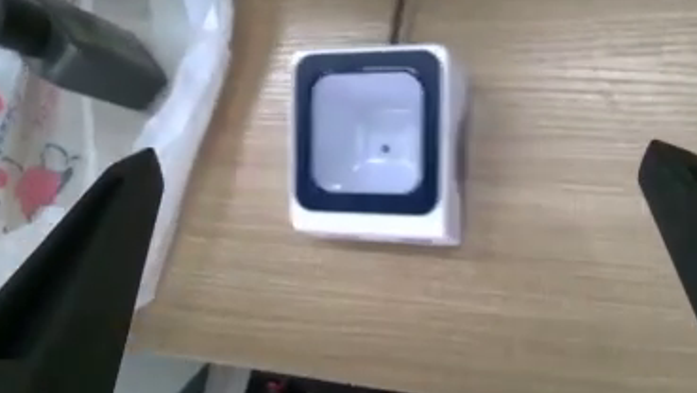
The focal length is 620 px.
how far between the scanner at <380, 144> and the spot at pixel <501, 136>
0.086 meters

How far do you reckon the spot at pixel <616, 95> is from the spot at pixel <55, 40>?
0.335 meters

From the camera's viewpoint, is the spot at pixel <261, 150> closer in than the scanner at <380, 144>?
No

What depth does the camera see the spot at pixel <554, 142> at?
0.372 meters

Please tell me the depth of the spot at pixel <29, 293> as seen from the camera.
0.085 meters

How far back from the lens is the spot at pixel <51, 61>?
0.371 meters

